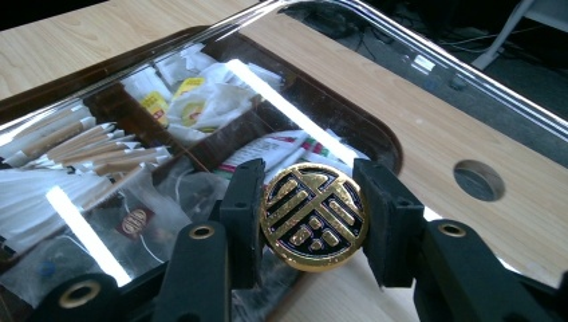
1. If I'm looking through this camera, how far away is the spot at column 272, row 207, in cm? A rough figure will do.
Approximately 9 centimetres.
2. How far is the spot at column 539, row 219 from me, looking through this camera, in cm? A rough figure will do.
27 centimetres.
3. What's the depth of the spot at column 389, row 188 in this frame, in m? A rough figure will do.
The camera is 0.08 metres from the spot at column 389, row 188.
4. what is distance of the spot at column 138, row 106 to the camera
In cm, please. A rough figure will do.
The camera is 25 centimetres from the spot at column 138, row 106.
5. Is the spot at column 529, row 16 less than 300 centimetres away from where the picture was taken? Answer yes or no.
Yes
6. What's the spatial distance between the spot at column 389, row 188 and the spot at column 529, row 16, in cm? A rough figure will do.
I get 191 centimetres.
